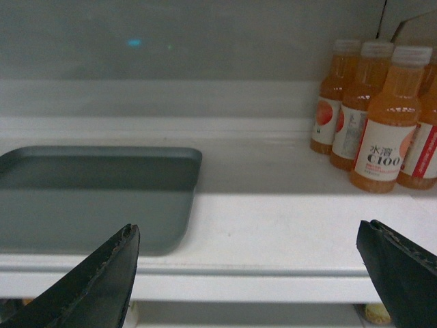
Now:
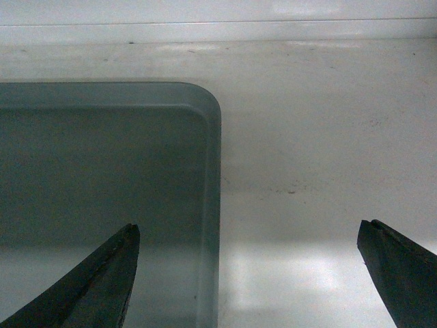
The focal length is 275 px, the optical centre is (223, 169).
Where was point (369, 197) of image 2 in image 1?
[257, 184]
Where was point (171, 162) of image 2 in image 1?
[180, 173]
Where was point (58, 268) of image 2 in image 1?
[136, 199]
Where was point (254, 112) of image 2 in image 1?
[216, 161]
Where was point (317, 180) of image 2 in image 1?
[238, 180]
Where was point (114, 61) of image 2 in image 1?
[156, 144]
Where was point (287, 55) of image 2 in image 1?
[235, 143]
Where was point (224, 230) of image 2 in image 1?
[199, 191]
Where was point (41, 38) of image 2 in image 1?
[123, 135]
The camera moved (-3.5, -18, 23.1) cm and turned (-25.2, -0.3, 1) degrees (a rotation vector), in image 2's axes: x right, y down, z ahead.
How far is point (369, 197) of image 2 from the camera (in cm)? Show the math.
Match in image 1: (257, 184)
Lens distortion: small
With the camera's turn undone = (257, 184) rotated by (25.2, 0.3, -1) degrees = (260, 57)
Disparity in y = 57 − 197 = -140 px
Pixels from centre = 57 − 169 = -112 px
Depth = (focal length × move down − pixels from centre × move ahead) / disparity = (275 × (-18) − (-112) × 23.1) / (-140) = (-4950 − (-2587.2)) / (-140) = -2362.8 / (-140) = 16.9 cm
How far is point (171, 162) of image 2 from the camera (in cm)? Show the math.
Match in image 1: (180, 173)
Lens distortion: small
With the camera's turn undone = (180, 173) rotated by (25.2, 0.3, -1) degrees = (176, 45)
Disparity in y = 45 − 162 = -117 px
Pixels from centre = 45 − 169 = -124 px
Depth = (focal length × move down − pixels from centre × move ahead) / disparity = (275 × (-18) − (-124) × 23.1) / (-117) = (-4950 − (-2864.4)) / (-117) = -2085.6 / (-117) = 17.8 cm
